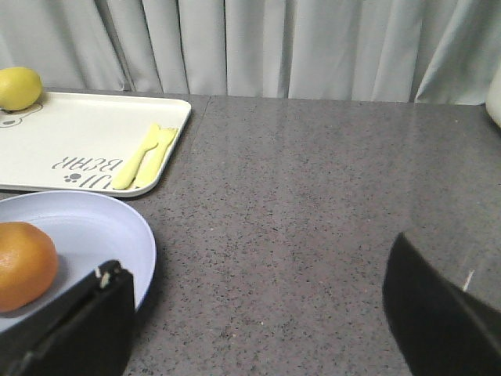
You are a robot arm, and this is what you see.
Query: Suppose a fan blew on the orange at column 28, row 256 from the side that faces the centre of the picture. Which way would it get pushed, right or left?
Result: left
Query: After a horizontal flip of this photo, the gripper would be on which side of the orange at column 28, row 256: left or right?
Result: left
